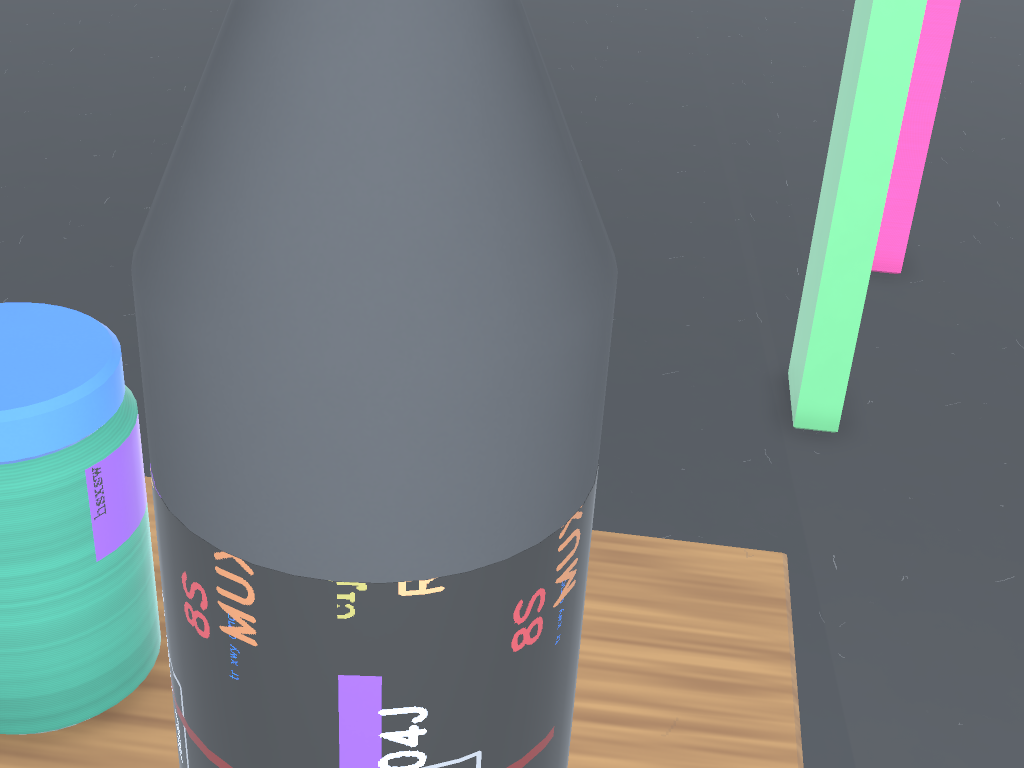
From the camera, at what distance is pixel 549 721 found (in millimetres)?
238

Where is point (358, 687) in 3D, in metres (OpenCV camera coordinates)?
(-0.024, 0.047, 0.211)

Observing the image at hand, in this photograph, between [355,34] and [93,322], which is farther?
[93,322]

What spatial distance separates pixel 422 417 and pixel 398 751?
0.06 metres

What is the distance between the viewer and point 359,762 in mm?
219

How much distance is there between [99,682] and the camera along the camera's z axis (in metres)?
0.37

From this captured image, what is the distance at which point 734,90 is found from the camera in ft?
9.38

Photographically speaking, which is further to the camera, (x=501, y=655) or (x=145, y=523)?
(x=145, y=523)

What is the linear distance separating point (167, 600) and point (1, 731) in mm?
165

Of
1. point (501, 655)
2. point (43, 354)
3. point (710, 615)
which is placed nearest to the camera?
point (501, 655)

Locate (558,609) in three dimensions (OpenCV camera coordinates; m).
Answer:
(0.008, 0.037, 0.225)

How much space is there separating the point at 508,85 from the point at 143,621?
0.24 meters

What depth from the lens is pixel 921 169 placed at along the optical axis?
6.622ft

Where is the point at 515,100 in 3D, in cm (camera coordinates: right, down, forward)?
(0.0, -3.9, 18.7)

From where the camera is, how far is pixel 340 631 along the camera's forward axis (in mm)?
205

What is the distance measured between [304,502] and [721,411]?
61.36 inches

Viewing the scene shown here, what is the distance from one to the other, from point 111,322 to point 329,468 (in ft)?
5.68

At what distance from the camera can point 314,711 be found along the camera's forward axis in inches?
8.43

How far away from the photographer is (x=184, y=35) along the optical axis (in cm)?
298.9

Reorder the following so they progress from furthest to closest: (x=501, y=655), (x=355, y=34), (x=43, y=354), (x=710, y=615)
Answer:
(x=710, y=615)
(x=43, y=354)
(x=501, y=655)
(x=355, y=34)

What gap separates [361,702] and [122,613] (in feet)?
0.57

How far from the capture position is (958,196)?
240.6 cm

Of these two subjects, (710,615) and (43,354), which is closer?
(43,354)
